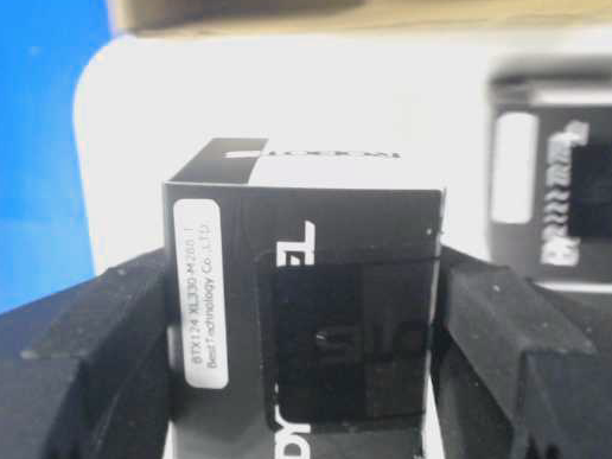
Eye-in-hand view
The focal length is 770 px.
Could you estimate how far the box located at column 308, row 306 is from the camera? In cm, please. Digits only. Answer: 13.2
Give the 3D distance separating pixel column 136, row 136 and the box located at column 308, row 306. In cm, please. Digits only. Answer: 18.3
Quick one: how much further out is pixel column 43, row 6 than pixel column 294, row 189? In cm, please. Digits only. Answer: 18.8
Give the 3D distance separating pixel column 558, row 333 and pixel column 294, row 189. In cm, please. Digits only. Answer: 4.7
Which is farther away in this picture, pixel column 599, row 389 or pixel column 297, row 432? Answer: pixel column 297, row 432
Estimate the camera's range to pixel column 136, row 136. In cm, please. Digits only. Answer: 29.5
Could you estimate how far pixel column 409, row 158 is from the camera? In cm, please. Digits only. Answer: 14.5
